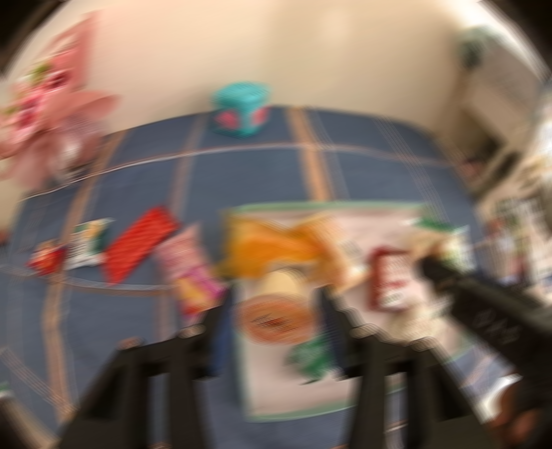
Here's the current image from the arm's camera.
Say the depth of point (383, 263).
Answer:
I'd say 22.6 cm.
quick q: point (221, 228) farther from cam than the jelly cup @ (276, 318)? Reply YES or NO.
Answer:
YES
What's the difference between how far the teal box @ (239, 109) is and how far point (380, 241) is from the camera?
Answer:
Approximately 4.1 cm.
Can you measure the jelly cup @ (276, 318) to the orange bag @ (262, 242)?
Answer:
Roughly 8.8 cm.
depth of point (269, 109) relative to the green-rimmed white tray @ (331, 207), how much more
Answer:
Roughly 15.4 cm farther from the camera.
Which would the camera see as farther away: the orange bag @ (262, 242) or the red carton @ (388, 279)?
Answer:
The red carton is further.
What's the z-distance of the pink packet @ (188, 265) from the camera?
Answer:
The camera is 20.2 cm from the pink packet @ (188, 265).
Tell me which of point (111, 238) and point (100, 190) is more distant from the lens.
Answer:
Point (100, 190) is deeper.
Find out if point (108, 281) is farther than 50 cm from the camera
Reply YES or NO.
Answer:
NO
